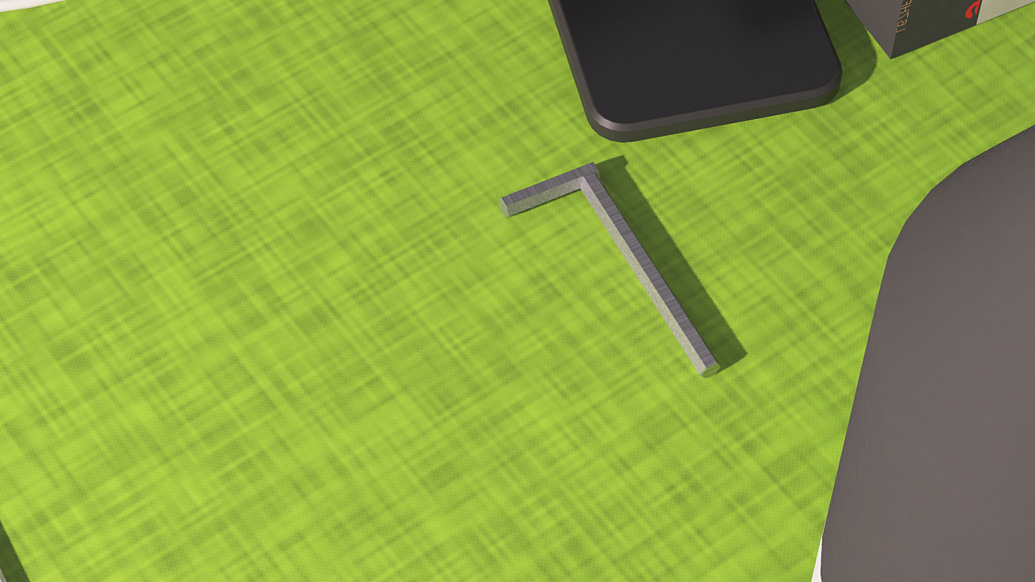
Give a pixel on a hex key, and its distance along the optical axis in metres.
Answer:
[628, 248], 0.653 metres

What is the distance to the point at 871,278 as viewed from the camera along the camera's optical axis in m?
0.65

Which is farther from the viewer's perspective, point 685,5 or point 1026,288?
point 685,5

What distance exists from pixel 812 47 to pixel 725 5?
0.096ft

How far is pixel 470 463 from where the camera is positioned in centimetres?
61.9

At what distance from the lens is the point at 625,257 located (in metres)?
0.65

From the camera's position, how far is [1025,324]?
1.098 feet

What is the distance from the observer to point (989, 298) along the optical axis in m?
0.34

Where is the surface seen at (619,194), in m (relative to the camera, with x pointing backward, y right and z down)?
(-0.670, 0.029, -0.027)

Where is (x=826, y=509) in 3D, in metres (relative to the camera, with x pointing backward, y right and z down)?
(-0.612, 0.080, 0.056)

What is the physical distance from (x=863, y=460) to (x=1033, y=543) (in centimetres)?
4.4

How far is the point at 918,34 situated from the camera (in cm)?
69.5

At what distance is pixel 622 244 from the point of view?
654 millimetres

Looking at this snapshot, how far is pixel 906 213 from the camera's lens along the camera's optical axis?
667mm

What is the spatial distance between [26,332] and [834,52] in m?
0.24

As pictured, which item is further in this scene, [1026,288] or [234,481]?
[234,481]

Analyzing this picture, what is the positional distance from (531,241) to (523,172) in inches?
0.96

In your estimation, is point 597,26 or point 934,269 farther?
point 597,26
